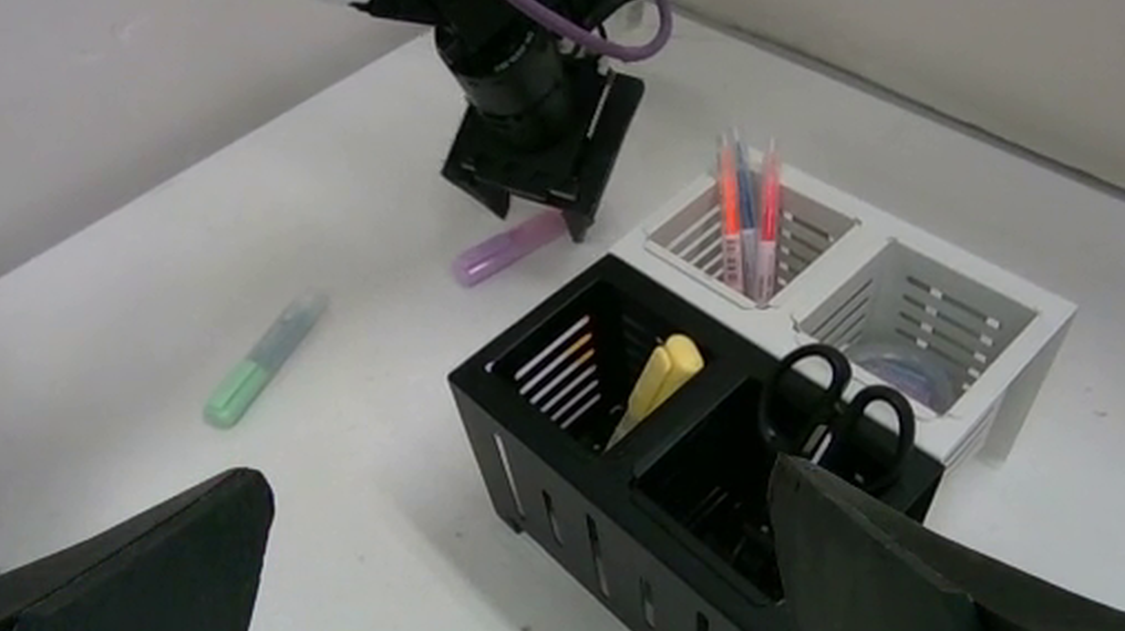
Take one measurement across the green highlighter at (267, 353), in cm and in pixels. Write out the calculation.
True span ≈ 11.7 cm
Endpoints: (212, 423), (315, 295)
Span in the image = √((315 − 212)² + (423 − 295)²) = 164 px
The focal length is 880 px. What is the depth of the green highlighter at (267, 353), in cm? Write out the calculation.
Distance = focal length × true span / span in the image = 880 × 11.7 / 164 = 62.8 cm
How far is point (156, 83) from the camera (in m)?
0.746
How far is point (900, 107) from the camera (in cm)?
68.5
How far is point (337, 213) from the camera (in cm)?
69.4
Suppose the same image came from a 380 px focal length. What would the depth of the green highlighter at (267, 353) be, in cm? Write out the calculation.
Distance = focal length × true span / span in the image = 380 × 11.7 / 164 = 27.1 cm
